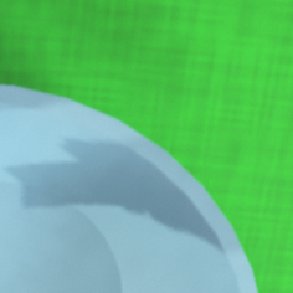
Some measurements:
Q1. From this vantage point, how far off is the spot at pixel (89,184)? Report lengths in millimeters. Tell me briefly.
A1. The camera depth at the spot at pixel (89,184) is 132mm.

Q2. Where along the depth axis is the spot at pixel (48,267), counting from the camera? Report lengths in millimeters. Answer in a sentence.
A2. The z-distance from the camera to the spot at pixel (48,267) is 141mm.

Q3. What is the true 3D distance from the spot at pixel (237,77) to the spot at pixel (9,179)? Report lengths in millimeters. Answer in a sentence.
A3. The actual distance between the spot at pixel (237,77) and the spot at pixel (9,179) is close to 54mm.

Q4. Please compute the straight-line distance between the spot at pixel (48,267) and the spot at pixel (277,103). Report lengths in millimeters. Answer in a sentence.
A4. distance from the spot at pixel (48,267) to the spot at pixel (277,103) is roughly 63mm

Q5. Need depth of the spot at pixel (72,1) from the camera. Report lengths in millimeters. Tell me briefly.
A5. The spot at pixel (72,1) is at a depth of 132mm.

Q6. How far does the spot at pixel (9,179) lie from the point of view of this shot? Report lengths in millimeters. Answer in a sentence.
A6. The camera sees the spot at pixel (9,179) at a depth of 135mm.

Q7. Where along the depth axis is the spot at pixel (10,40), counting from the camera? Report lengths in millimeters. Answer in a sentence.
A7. Along the camera's viewing axis, the spot at pixel (10,40) is 133mm out.

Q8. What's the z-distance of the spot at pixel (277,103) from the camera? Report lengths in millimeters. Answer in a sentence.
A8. By my estimate, the spot at pixel (277,103) is 141mm from the camera.

